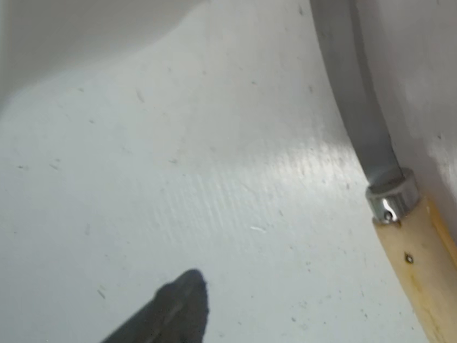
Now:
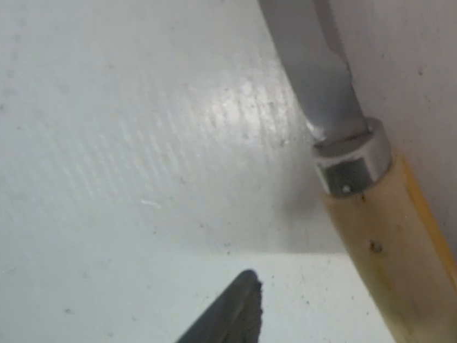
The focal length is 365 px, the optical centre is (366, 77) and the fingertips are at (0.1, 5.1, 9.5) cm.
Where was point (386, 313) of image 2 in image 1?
[418, 311]
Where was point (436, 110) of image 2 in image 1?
[452, 162]
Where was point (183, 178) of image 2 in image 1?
[281, 211]
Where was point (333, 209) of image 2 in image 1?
[379, 231]
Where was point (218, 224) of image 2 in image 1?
[303, 247]
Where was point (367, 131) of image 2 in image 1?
[402, 177]
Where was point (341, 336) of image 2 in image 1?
out of view
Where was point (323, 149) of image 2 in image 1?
[373, 189]
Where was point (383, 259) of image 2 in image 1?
[414, 268]
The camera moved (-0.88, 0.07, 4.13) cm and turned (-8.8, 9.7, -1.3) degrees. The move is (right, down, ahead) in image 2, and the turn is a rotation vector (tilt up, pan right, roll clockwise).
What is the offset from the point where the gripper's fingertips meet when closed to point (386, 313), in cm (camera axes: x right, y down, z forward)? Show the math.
Same point in image 1: (418, 311)
Lens distortion: small
Corrected for the turn = (418, 311) rotated by (8.8, -9.7, 1.3) degrees = (350, 237)
Disparity in y = 237 − 313 = -76 px
Pixels from centre = 237 − 77 = 160 px
Depth = (focal length × move down − pixels from centre × move ahead) / disparity = (365 × 0.07 − 160 × 4.13) / (-76) = (25.55 − 660.8) / (-76) = -635.25 / (-76) = 8.4 cm
Right of the camera ≈ 0.4 cm
Down from the camera ≈ 5.1 cm
From the fingertips = (right, down, depth) − fingertips = (0.4, 5.1, 8.4) − (0.1, 5.1, 9.5) = (0.3, 0.0, -1.1) cm
Would closing now pinch that exact spot? yes
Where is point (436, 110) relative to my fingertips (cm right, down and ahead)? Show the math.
Same point in image 1: (452, 162)
Lens distortion: small
Corrected for the turn = (452, 162) rotated by (8.8, -9.7, 1.3) degrees = (386, 104)
Disparity in x = 386 − 436 = -50 px
Pixels from centre = 386 − 366 = 20 px
Depth = (focal length × move right − pixels from centre × move ahead) / disparity = (365 × (-0.88) − 20 × 4.13) / (-50) = (-321.2 − 82.6) / (-50) = -403.8 / (-50) = 8.1 cm
Right of the camera = (x − centre x) × depth / focal length = (436 − 366) × 8.1 / 365 = 1.6 cm
Down from the camera = (y − centre y) × depth / focal length = (110 − 77) × 8.1 / 365 = 0.7 cm
From the fingertips = (right, down, depth) − fingertips = (1.6, 0.7, 8.1) − (0.1, 5.1, 9.5) = (1.5, -4.4, -1.4) cm
Would closing now pinch that exact spot? no
